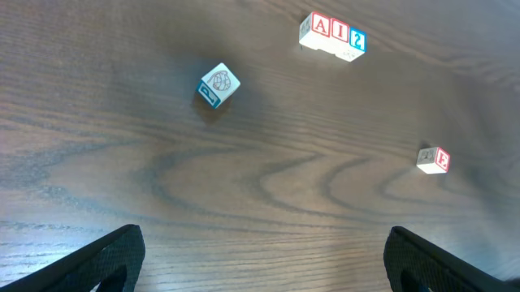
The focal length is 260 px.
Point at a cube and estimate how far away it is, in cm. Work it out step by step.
Pixel: (219, 83)
Opposite edges: (203, 97), (231, 72)
Size in the image = √((231 - 203)² + (97 - 72)²) = 38 px
Real size ≈ 4.0 cm
Depth = focal length · real size / size in the image = 260 · 4.0 / 38 = 27.4 cm
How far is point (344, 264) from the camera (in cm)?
32.8
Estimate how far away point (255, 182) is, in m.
0.298
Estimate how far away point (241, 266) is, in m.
0.277
